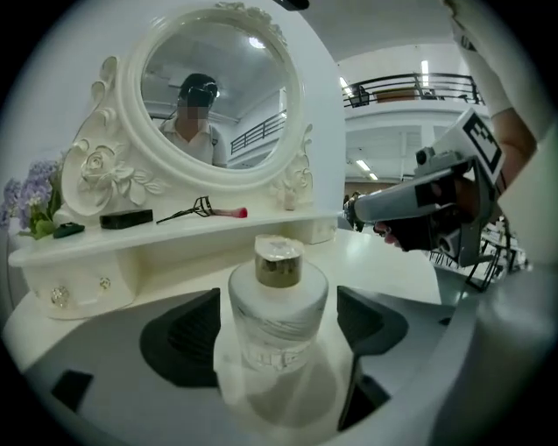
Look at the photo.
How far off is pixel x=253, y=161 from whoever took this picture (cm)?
34.3 centimetres or so.
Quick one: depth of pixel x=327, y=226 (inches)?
The camera is 14.6 inches from pixel x=327, y=226.
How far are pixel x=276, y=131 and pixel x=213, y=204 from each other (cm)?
Close to 31.8 centimetres.
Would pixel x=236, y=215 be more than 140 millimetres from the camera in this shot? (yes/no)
Yes
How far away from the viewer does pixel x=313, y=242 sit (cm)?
Close to 35.6 centimetres.
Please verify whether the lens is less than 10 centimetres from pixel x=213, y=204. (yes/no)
No
